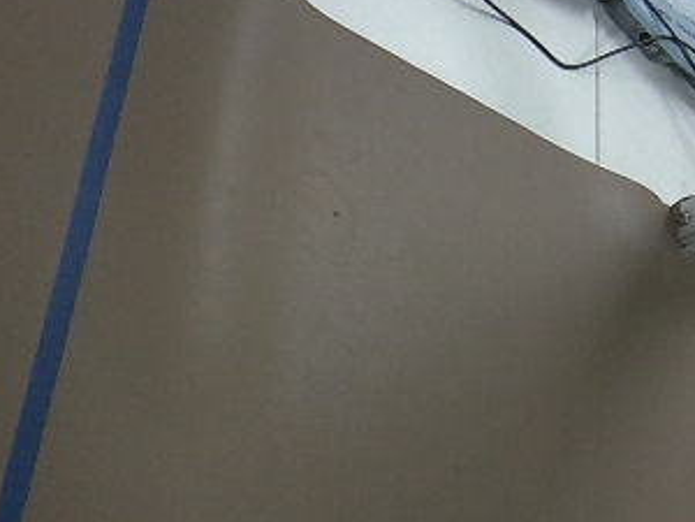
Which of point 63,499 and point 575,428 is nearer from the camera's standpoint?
point 63,499

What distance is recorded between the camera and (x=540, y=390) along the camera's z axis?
0.567 meters

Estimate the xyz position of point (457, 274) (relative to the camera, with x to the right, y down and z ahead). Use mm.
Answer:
(58, 7, 565)

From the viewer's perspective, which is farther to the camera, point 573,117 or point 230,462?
point 573,117

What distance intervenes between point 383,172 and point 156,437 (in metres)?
0.199

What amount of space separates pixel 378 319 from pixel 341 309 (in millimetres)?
21

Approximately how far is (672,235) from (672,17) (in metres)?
0.336

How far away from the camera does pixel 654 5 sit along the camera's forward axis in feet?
3.073

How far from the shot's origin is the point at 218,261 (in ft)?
1.585

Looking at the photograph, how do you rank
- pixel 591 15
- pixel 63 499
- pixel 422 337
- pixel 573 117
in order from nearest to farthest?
pixel 63 499 → pixel 422 337 → pixel 573 117 → pixel 591 15

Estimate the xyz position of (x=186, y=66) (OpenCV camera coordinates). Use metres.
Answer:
(-0.075, -0.091, 0.515)

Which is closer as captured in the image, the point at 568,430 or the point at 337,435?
the point at 337,435

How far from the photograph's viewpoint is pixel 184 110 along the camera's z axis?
505 millimetres

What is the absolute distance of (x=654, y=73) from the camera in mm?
949

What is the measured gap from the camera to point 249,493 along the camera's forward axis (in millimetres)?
446

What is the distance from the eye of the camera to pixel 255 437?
45.9cm

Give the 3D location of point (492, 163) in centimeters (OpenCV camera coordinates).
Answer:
(8.2, -5.5, 61.5)

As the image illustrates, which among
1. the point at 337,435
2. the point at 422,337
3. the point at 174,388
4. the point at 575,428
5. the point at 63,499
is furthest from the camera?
the point at 575,428

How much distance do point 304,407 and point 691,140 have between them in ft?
1.935

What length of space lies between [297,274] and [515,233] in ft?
0.508

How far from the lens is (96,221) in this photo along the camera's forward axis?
0.456m

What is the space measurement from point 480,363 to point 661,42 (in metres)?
0.494

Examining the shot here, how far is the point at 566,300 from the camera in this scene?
23.88 inches
